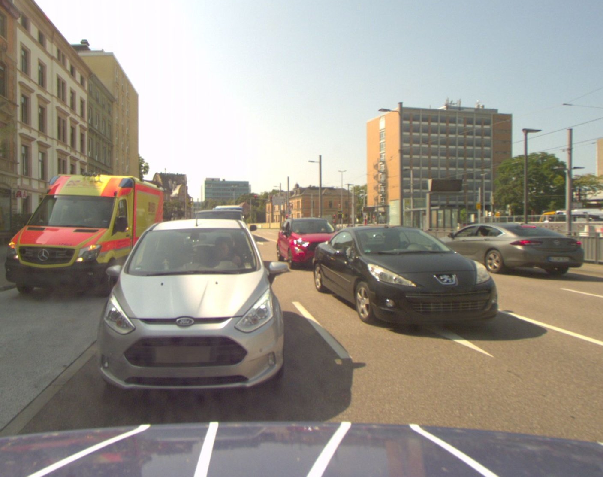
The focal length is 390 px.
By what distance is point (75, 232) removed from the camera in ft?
23.6

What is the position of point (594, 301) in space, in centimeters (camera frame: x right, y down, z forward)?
(556, 122, 933)

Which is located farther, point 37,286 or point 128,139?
point 128,139

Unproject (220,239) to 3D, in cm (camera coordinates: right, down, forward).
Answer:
(-102, 2, 461)

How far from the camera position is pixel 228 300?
11.2 ft

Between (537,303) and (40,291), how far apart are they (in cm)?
939

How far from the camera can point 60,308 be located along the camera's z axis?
21.8 feet

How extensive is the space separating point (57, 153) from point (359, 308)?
3063 cm

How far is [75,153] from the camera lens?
104 feet

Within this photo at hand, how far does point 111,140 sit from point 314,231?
3929 centimetres

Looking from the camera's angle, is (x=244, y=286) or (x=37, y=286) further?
(x=37, y=286)

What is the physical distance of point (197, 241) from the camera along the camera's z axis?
14.7 feet

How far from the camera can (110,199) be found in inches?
315

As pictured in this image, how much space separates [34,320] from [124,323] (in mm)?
4010

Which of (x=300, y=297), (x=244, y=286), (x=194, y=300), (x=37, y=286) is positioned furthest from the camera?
(x=300, y=297)

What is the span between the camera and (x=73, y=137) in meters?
31.9

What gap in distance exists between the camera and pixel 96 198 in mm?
7925

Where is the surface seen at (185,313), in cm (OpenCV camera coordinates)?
(-101, 64, 320)

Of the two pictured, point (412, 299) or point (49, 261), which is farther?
point (49, 261)

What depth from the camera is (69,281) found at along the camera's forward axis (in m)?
6.39

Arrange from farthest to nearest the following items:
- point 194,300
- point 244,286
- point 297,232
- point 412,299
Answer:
1. point 297,232
2. point 412,299
3. point 244,286
4. point 194,300

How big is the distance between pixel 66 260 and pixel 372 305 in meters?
5.25

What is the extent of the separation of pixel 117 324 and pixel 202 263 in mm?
2774
